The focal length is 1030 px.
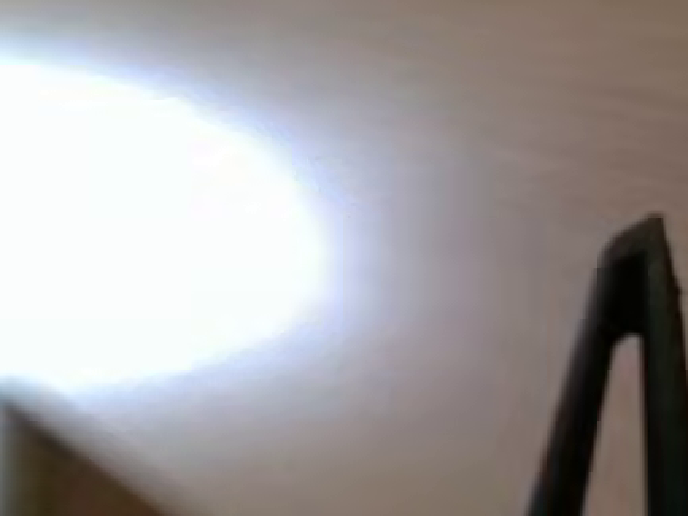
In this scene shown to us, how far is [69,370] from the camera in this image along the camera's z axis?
503mm

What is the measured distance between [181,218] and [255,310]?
0.060m

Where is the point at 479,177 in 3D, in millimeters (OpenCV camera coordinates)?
(39, -24, 298)

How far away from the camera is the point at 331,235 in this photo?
351 mm

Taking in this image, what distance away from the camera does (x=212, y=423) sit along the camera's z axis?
411 mm

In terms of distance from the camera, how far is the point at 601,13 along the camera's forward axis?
263 mm

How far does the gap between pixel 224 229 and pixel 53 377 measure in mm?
157

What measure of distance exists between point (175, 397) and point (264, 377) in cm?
6.2

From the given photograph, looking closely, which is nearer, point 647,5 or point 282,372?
point 647,5

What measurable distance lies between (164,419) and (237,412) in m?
0.053

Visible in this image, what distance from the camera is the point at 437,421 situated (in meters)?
0.312

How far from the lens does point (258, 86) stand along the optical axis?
38.4 cm

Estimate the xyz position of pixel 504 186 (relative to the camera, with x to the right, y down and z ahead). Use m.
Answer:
(0.046, -0.020, 0.290)

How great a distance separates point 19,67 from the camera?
0.536 meters

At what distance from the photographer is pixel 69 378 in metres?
0.503

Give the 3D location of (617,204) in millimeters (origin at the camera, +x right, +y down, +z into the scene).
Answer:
(69, -14, 255)

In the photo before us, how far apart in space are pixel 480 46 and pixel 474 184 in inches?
1.58

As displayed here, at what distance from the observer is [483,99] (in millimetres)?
297

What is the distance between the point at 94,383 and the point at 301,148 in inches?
6.94
